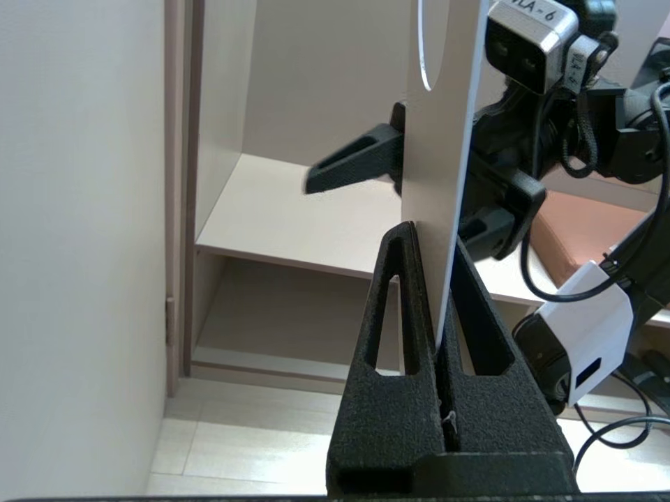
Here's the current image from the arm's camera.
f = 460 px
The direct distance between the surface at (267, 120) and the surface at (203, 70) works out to 42.9cm.
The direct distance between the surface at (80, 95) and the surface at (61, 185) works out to 8.5cm.
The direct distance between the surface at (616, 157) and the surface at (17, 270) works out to 44.4cm.
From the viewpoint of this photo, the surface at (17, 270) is 34.8cm away.
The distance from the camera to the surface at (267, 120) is 119.4cm.
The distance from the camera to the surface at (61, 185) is 40.6cm.
